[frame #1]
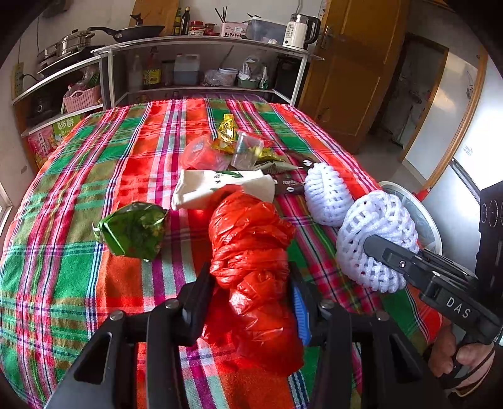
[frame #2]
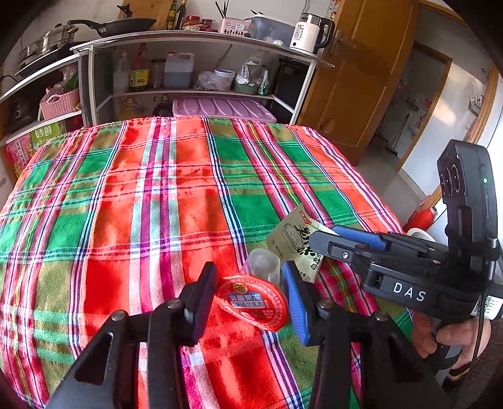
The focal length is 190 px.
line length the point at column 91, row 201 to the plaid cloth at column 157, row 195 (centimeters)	7.2
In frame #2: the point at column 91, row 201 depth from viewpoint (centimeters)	14.6
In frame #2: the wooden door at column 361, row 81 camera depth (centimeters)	89.1
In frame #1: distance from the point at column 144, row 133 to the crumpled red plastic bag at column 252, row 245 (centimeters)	28.4
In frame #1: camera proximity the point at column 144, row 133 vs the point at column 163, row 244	point at column 163, row 244
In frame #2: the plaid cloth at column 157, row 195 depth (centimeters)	16.9
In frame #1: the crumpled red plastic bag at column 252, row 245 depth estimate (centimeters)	10.1
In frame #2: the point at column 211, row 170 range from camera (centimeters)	21.4
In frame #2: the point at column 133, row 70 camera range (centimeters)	65.0
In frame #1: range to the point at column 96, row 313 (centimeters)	9.6
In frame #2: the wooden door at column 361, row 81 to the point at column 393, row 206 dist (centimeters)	105.7
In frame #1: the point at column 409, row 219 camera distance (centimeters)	12.0
